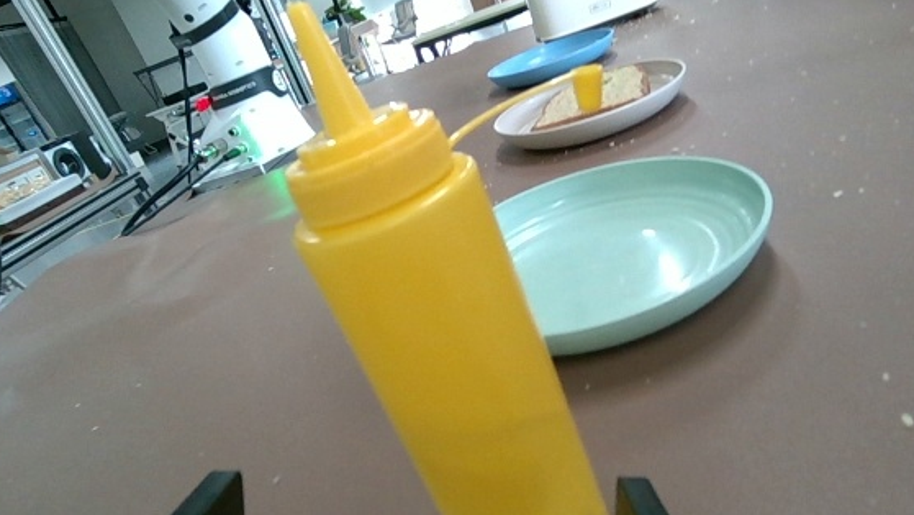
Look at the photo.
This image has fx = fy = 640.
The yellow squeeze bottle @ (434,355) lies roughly 4.2 centimetres from the fingertips.
